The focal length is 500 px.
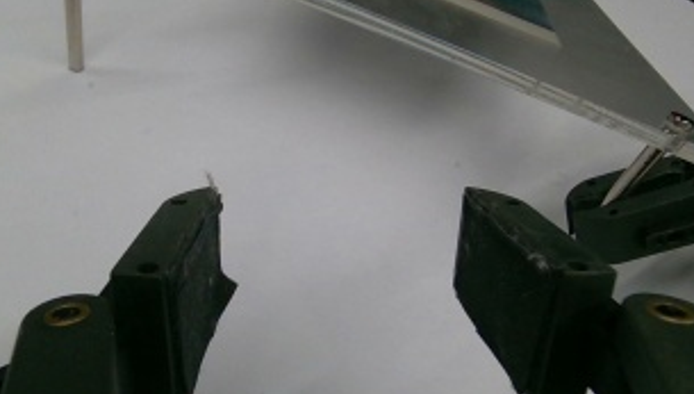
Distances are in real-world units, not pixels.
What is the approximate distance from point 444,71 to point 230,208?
0.548ft

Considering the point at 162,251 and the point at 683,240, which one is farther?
the point at 683,240

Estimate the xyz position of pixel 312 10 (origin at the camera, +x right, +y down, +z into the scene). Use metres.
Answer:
(-0.021, -0.109, 0.296)

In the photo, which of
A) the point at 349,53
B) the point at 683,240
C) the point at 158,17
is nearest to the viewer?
the point at 683,240

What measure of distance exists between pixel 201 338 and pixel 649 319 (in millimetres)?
69

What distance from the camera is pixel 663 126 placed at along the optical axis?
0.159 m

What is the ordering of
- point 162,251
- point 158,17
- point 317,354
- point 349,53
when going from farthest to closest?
point 349,53, point 158,17, point 317,354, point 162,251

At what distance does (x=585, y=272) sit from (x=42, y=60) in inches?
8.65

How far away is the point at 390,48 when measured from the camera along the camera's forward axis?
0.953ft

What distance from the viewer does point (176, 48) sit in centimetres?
23.4

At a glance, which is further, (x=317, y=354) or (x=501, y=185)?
(x=501, y=185)

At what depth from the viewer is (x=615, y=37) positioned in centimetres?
24.4

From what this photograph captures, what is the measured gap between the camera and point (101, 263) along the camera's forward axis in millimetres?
147

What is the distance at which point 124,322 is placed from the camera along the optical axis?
0.070 metres

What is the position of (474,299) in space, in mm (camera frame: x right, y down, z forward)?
(25, 20, 98)

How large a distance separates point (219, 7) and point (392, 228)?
0.533 feet

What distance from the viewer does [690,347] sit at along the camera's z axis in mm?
64

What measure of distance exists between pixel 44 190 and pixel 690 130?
20.7 centimetres

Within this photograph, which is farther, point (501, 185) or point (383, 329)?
point (501, 185)

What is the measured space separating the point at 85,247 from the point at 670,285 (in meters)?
0.234

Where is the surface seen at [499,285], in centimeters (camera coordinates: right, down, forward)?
(2.7, 1.6, 8.9)

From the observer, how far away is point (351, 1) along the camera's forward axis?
0.161 metres

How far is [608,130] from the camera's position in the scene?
298mm
